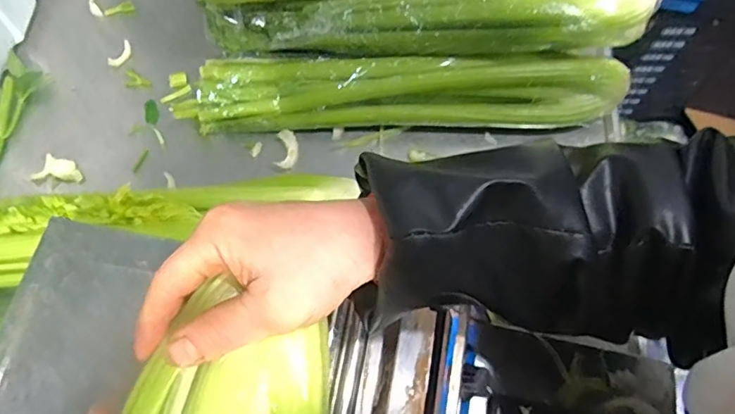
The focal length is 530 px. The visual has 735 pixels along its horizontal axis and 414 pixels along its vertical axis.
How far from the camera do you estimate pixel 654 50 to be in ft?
3.781

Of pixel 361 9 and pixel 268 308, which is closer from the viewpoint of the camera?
pixel 268 308

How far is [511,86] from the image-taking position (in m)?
0.528

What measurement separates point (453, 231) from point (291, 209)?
0.253ft

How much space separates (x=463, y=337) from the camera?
30.8cm

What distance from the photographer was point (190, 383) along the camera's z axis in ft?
0.817

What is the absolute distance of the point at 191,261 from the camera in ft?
0.816

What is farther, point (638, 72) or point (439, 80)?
point (638, 72)

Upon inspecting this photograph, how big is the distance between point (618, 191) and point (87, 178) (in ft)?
1.618

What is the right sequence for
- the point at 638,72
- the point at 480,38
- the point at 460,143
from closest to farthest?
the point at 480,38, the point at 460,143, the point at 638,72

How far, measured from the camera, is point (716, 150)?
273 millimetres

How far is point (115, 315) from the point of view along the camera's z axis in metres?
0.316

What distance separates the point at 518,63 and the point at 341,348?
340 mm

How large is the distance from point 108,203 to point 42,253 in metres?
0.120

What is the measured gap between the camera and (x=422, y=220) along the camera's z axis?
9.34 inches

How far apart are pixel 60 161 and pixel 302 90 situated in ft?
0.843

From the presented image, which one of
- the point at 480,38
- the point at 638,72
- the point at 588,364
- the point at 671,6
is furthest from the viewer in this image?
the point at 638,72

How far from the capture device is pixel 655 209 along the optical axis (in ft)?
0.842

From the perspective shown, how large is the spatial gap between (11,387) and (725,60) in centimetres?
143.3

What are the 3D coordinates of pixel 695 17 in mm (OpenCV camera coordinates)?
(682, -394, 1101)

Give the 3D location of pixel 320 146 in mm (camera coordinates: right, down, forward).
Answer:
(-49, -63, 554)

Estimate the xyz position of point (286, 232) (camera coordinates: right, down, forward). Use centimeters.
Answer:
(-3.7, 1.2, 24.3)
